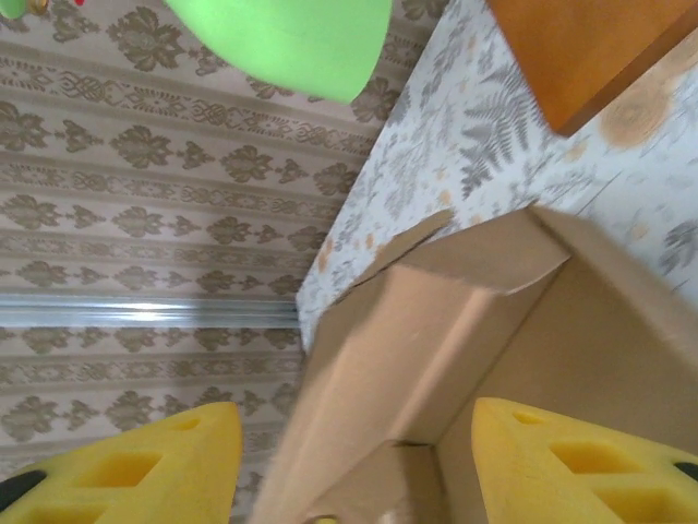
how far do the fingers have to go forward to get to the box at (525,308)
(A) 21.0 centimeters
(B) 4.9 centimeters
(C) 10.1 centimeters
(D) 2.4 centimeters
A
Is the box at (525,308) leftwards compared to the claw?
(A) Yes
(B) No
B
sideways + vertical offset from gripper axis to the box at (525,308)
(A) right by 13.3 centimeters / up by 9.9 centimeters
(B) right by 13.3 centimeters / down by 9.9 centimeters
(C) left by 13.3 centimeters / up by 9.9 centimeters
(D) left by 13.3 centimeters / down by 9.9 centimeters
B
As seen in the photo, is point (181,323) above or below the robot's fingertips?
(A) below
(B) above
B
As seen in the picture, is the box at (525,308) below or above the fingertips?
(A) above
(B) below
A
